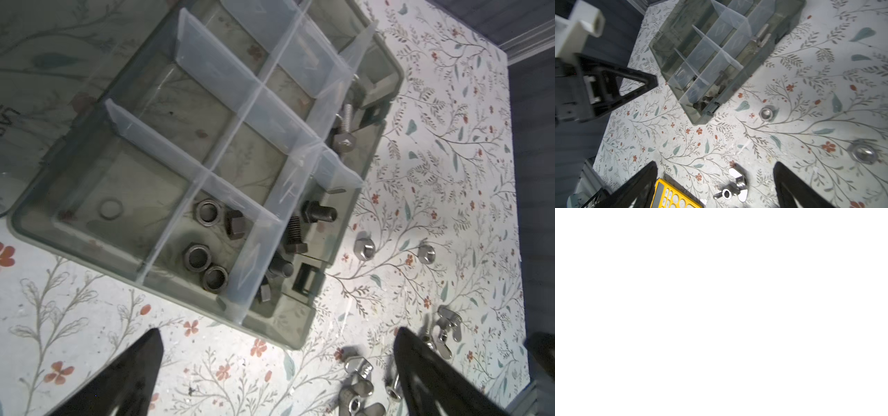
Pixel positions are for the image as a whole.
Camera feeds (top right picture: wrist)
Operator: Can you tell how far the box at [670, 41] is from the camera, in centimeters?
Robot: 42.1cm.
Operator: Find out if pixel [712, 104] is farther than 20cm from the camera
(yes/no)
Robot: Yes.
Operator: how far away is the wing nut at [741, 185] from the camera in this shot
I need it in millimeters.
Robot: 211mm.
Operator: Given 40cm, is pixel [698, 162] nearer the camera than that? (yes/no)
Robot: Yes.
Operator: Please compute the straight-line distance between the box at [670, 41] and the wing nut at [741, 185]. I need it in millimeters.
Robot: 455mm.
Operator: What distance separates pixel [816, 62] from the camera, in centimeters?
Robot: 21.3cm.
